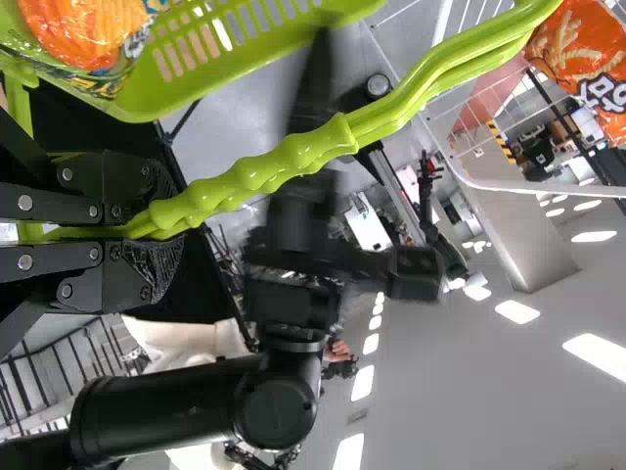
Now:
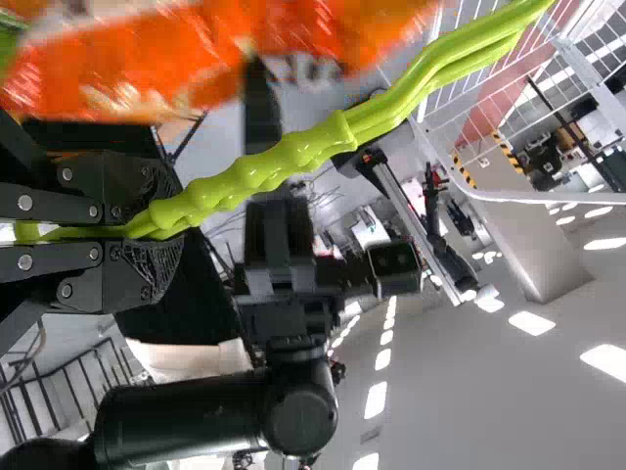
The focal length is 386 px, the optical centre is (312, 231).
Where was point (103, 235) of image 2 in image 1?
on the gripper
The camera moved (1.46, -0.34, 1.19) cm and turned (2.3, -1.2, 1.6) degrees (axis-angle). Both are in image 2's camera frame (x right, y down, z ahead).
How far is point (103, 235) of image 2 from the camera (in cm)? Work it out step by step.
Same point in image 1: it moves with the camera, so can't triangulate
Depth by eye ≈ 15.1 cm
